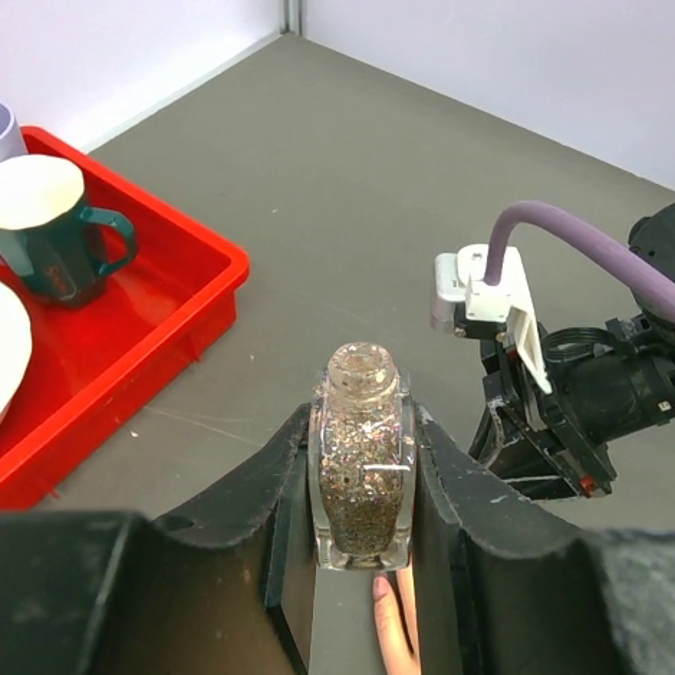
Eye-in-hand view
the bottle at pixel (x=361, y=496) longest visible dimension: 0.046 meters
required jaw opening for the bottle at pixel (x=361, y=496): 0.020 meters
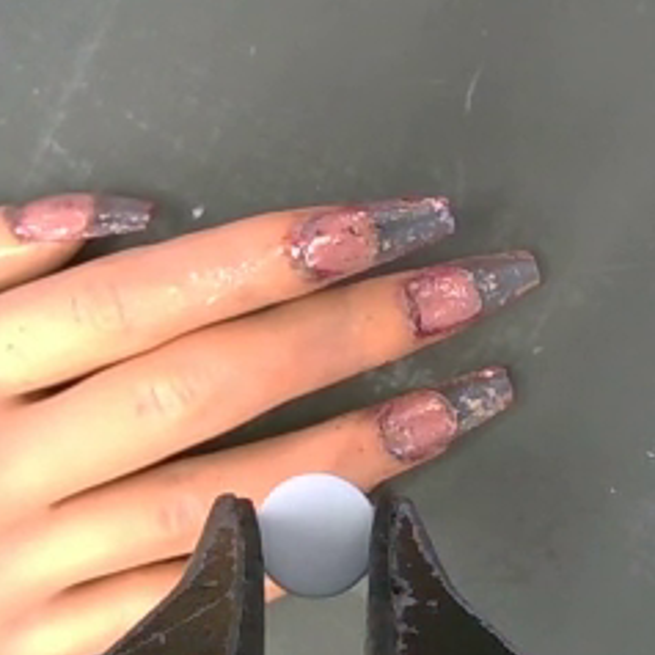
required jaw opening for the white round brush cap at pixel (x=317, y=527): 0.013 meters
